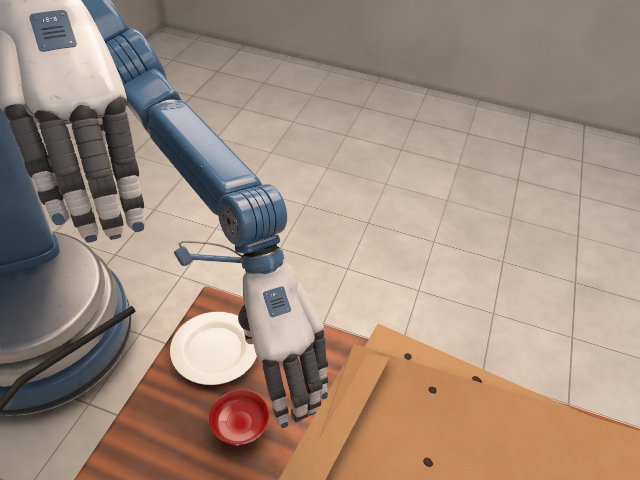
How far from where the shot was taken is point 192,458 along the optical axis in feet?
3.421

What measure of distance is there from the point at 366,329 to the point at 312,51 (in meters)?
2.043

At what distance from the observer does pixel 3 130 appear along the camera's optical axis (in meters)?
1.581

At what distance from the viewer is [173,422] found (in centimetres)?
108.9

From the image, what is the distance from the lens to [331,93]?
3358 millimetres

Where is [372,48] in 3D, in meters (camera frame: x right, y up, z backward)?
(0.308, 1.123, -3.420)

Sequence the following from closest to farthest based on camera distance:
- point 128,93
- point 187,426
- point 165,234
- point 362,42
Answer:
point 128,93
point 187,426
point 165,234
point 362,42

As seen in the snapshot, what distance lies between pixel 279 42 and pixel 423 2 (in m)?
0.931

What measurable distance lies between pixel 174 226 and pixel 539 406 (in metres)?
1.771

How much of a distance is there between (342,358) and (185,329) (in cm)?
33.4

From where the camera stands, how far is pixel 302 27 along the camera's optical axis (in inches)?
137.21

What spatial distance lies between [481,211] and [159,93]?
1.983 metres

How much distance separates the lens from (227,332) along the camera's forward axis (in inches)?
48.58

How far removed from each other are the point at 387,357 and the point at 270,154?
1.893 m

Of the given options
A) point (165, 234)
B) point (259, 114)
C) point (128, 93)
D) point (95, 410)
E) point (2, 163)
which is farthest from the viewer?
point (259, 114)

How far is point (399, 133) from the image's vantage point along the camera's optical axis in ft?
10.215

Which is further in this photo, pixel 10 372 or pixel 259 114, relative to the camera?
pixel 259 114

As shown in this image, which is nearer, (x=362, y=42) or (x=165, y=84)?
(x=165, y=84)

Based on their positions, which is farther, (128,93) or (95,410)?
(95,410)

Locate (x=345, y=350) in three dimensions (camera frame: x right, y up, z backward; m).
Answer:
(0.054, -0.232, -1.226)

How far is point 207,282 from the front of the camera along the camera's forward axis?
229.8 centimetres

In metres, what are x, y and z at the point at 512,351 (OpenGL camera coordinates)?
(0.711, -0.412, -2.155)

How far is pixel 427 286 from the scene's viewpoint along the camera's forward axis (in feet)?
7.728
